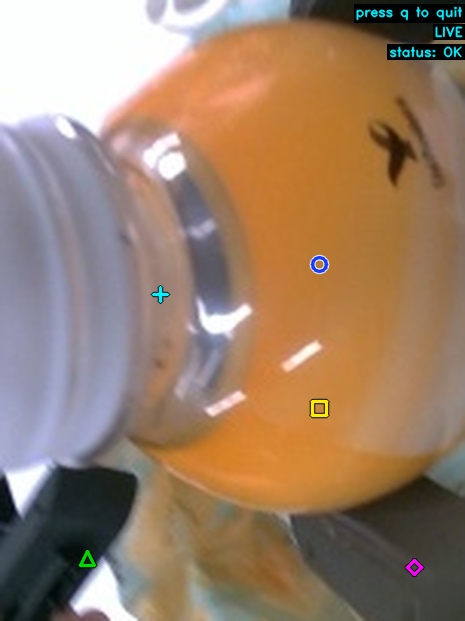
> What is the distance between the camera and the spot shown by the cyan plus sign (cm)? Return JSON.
{"answer_cm": 5.4}
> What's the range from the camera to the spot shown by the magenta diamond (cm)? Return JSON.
{"answer_cm": 6.2}
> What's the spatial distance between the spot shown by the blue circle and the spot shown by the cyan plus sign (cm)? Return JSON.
{"answer_cm": 1.4}
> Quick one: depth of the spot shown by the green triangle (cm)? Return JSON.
{"answer_cm": 16.1}
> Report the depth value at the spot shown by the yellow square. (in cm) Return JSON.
{"answer_cm": 6.0}
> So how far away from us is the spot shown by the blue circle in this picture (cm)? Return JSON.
{"answer_cm": 5.6}
